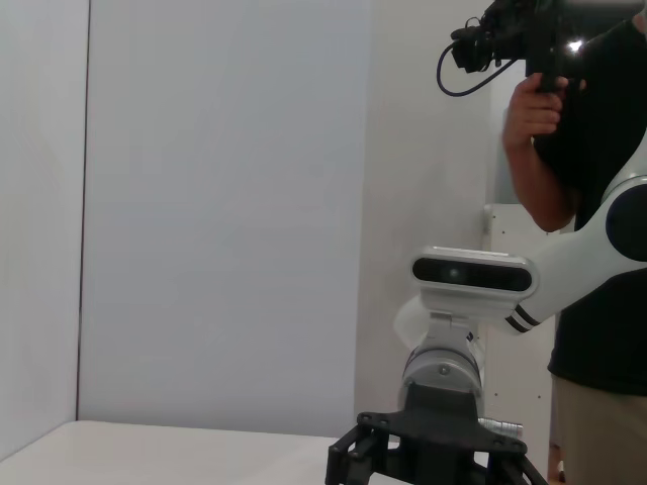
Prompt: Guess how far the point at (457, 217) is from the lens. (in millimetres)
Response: 1781 mm

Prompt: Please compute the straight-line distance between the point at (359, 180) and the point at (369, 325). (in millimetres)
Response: 912 mm

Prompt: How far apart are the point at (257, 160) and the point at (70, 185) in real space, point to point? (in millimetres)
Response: 247 mm

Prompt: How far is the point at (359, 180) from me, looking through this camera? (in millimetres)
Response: 869 mm

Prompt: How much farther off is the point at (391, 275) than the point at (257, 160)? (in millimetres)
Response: 879 mm

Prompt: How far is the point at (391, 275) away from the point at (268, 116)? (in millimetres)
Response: 960 mm

